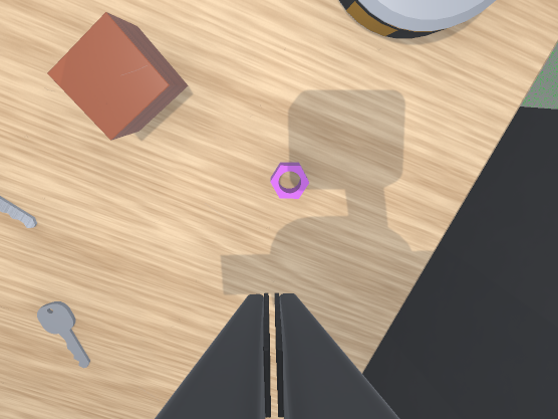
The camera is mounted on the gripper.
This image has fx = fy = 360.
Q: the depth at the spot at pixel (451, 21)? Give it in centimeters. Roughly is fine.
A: Somewhere near 16 centimeters.
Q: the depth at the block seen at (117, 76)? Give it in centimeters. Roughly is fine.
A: Somewhere near 16 centimeters.
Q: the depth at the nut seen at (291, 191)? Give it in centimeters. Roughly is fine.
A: Somewhere near 21 centimeters.
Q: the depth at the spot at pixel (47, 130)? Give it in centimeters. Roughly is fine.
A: Somewhere near 21 centimeters.
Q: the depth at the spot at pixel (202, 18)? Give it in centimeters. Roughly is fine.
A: Somewhere near 19 centimeters.
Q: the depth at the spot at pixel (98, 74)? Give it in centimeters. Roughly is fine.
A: Somewhere near 16 centimeters.
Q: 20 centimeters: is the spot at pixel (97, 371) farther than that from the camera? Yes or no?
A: yes
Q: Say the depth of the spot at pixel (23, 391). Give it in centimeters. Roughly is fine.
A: The spot at pixel (23, 391) sits about 26 centimeters away.
